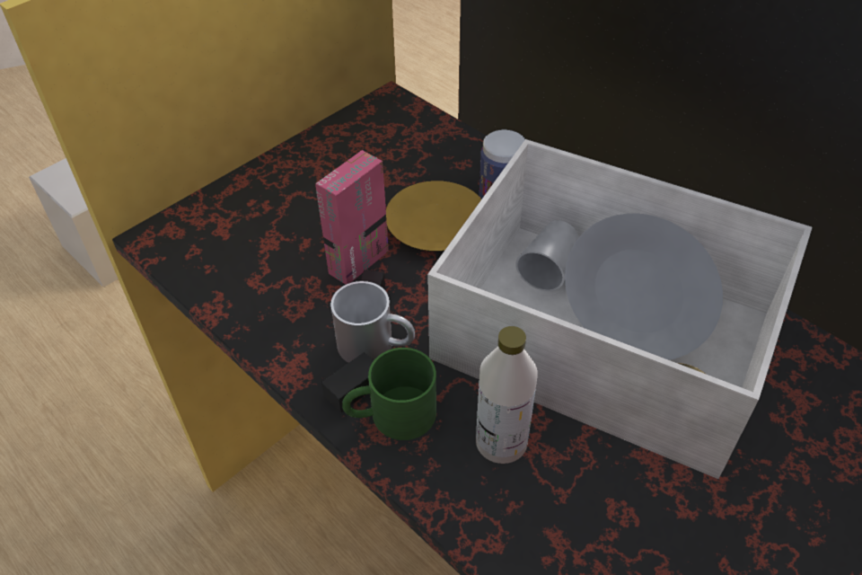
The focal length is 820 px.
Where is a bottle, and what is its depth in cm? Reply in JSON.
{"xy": [505, 398], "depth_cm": 91.0}
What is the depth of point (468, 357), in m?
1.077
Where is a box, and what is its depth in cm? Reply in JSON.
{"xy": [347, 381], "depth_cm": 106.0}
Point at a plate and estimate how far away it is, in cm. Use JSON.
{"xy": [430, 214], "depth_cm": 131.5}
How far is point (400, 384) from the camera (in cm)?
108.4
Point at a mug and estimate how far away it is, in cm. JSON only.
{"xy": [399, 384], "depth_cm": 108.3}
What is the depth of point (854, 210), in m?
1.257
